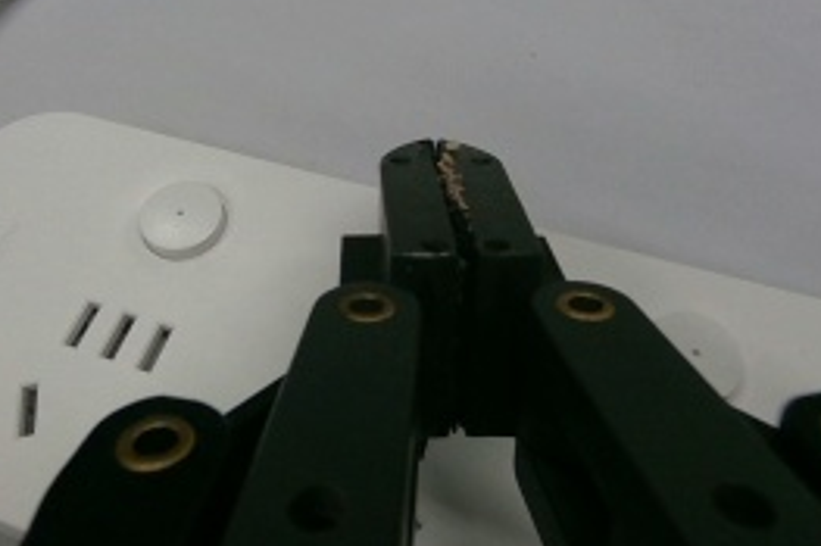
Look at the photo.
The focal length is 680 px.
> The white power strip is not as close as the round button at column 182, row 219 to which side edge of the photo, left or right?
right
> If the photo is rotated 90 degrees clockwise, which ends up farther left: the white power strip or the round button at column 182, row 219?
the white power strip
> Moving the round button at column 182, row 219 only sideways to close the gap with the white power strip, does it go left or right?
left
